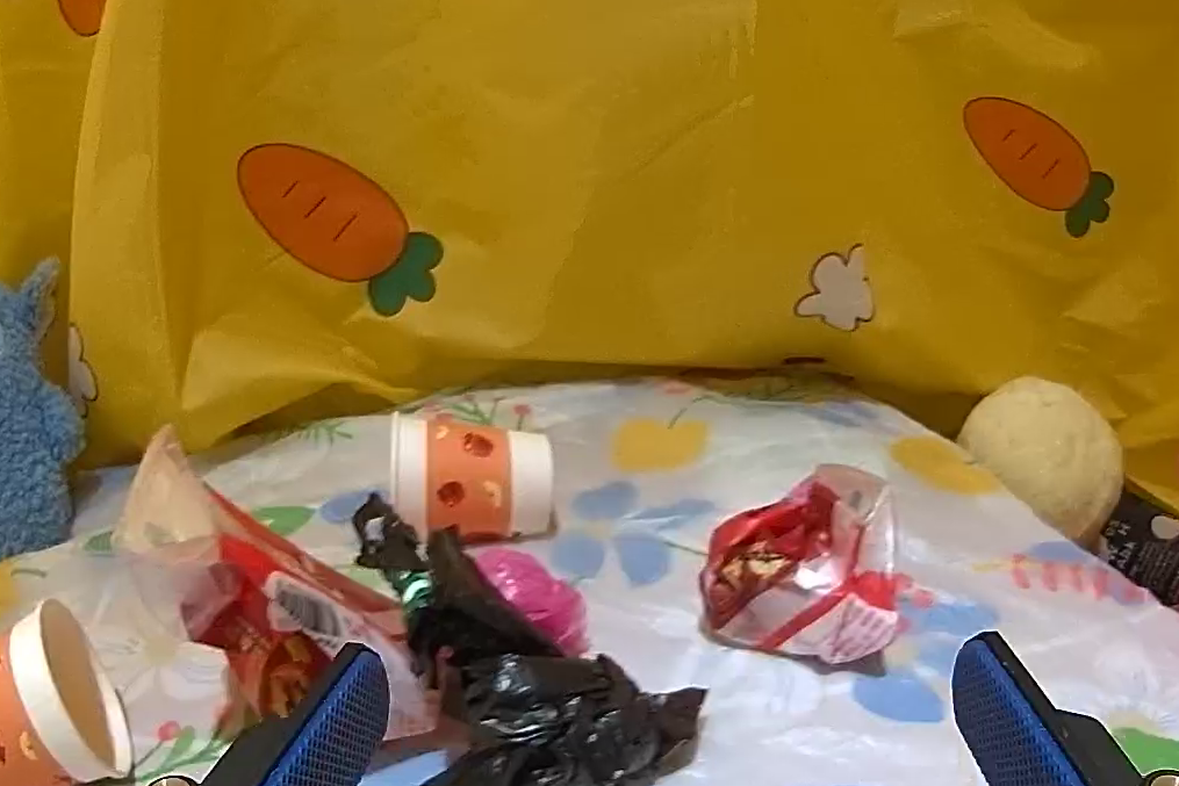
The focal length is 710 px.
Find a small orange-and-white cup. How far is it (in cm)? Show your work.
Location: (482, 482)
Edge pixels: (390, 475), (553, 479)
Span in pixels = √((553 - 390)² + (479 - 475)²) = 163 px
Actual span ≈ 8.1 cm
Distance from the camera = focal length × actual span / span in pixels = 710 × 8.1 / 163 = 35.3 cm
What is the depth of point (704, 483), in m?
0.416
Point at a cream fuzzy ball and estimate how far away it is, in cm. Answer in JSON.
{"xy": [1037, 434], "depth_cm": 46.8}
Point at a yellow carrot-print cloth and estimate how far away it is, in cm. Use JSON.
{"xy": [1166, 63], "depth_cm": 45.5}
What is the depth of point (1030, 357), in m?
0.592
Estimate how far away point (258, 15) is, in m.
0.346
